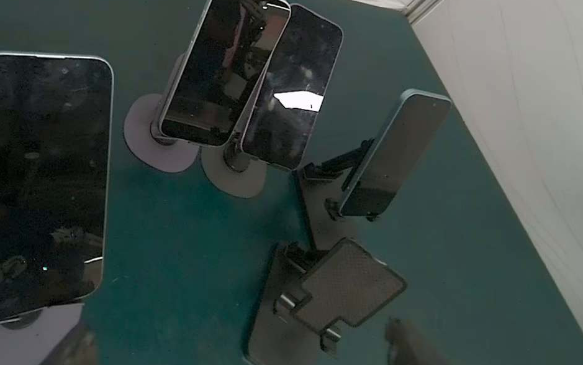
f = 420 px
**Question:** How much more distant from the viewpoint is the point at column 575, row 235 than the point at column 192, row 121?
[A] 580 millimeters
[B] 292 millimeters
[C] 412 millimeters
[D] 207 millimeters
**Answer:** C

**Question:** the depth at the point at column 221, row 171?
[A] 451 millimeters
[B] 278 millimeters
**Answer:** A

**Question:** How much further from the lens than the point at column 166, row 118 is the point at column 343, row 94?
[A] 1042 millimeters
[B] 443 millimeters
[C] 680 millimeters
[D] 289 millimeters
**Answer:** D

**Question:** How far back from the lens is the point at column 246, row 238?
[A] 128 millimeters
[B] 237 millimeters
[C] 69 millimeters
[D] 442 millimeters
**Answer:** D

**Question:** At what distance from the camera does the point at column 538, row 59 appear?
[A] 1510 millimeters
[B] 777 millimeters
**Answer:** B

